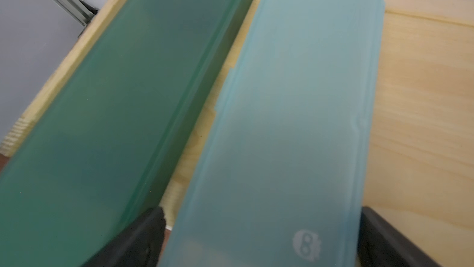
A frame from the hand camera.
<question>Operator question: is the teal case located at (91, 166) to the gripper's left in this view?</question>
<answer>yes</answer>
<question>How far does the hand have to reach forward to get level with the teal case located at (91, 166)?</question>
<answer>14 mm ahead.</answer>
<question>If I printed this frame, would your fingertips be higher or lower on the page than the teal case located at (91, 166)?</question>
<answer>The fingertips are lower in the frame.</answer>
